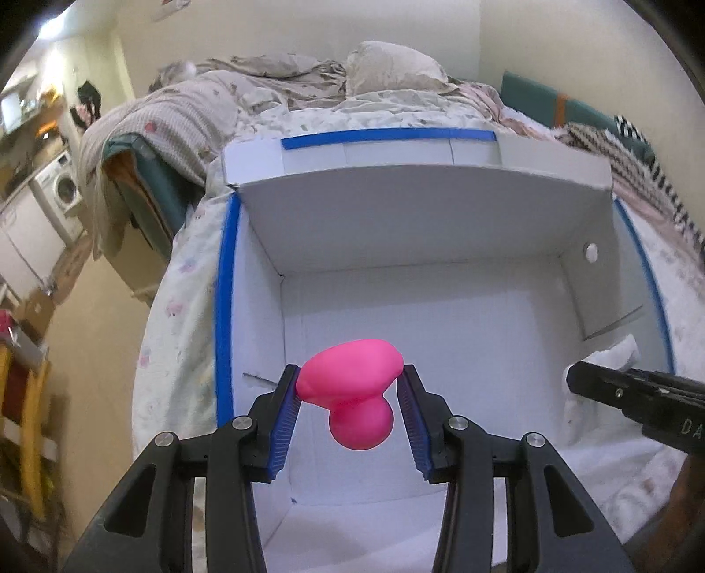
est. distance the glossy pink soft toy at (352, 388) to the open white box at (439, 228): 16.8 cm.
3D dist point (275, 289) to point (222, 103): 73.3 cm.
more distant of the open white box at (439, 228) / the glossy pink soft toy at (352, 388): The open white box.
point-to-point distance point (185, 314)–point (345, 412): 26.7 cm.
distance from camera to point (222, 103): 57.9 cm.
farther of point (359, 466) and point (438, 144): Point (438, 144).
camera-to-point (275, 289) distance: 23.6 cm.
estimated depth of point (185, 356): 24.8 cm.
